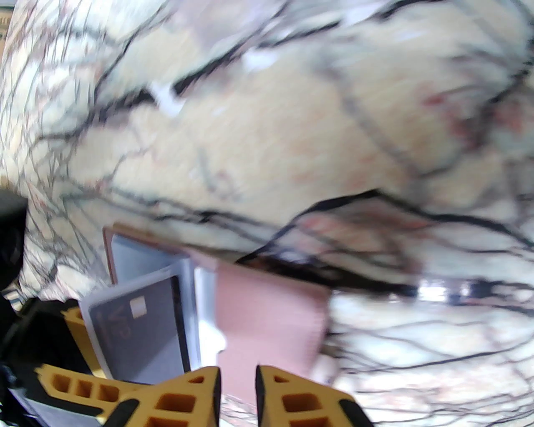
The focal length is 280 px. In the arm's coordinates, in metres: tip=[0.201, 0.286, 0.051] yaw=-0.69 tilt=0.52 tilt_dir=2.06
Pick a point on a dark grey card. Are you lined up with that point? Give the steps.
Dark grey card: pixel (137, 333)
Spot straight below the gripper: (286, 301)
Gap right in the image: about -0.067 m
Gap up in the image: about -0.024 m
Image right, in the arm's axes = (cos(yaw), sin(yaw)) = (cos(-0.69), sin(-0.69)) = (0.771, -0.637)
Image up, in the arm's axes = (-sin(yaw), cos(yaw)) = (0.637, 0.771)
Move = gap right * image right + gap up * image up = -0.067 * (0.771, -0.637) + (-0.024) * (0.637, 0.771) = (-0.067, 0.024) m
New position = tip + move = (0.201, 0.286) + (-0.067, 0.024) = (0.134, 0.310) m
Length of the move = sqrt((-0.067)^2 + 0.024^2) = 0.071 m
Lined up (within 0.02 m)? 0.071 >= 0.02, so no
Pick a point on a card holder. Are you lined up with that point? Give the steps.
Card holder: pixel (271, 308)
Spot straight below the gripper: (286, 301)
Gap right in the image: about -0.008 m
Gap up in the image: about -0.006 m
Image right, in the arm's axes = (cos(yaw), sin(yaw)) = (cos(-0.69), sin(-0.69)) = (0.771, -0.637)
Image up, in the arm's axes = (-sin(yaw), cos(yaw)) = (0.637, 0.771)
Move = gap right * image right + gap up * image up = -0.008 * (0.771, -0.637) + (-0.006) * (0.637, 0.771) = (-0.010, 0.000) m
New position = tip + move = (0.201, 0.286) + (-0.010, 0.000) = (0.191, 0.286) m
Length of the move = sqrt((-0.010)^2 + 0.000^2) = 0.010 m
Lined up (within 0.02 m)? 0.010 < 0.02, so yes
